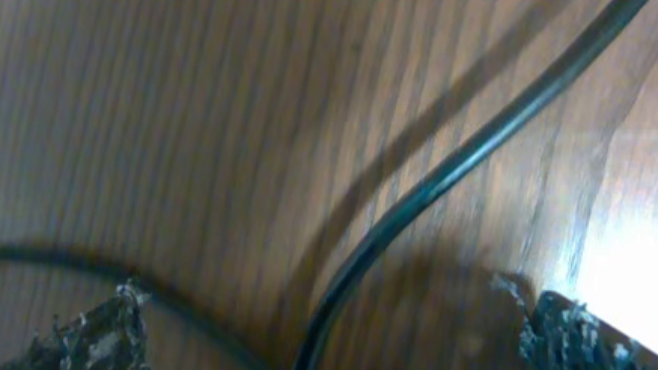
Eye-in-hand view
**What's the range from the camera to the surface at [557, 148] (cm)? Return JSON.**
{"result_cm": 10.2}

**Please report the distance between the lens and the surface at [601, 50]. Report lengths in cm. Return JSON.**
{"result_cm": 10.0}

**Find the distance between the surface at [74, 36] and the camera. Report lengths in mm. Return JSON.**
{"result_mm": 130}

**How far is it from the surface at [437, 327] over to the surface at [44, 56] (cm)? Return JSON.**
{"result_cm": 12.3}

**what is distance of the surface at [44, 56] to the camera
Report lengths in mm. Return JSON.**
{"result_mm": 132}

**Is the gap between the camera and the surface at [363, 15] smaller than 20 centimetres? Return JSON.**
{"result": true}

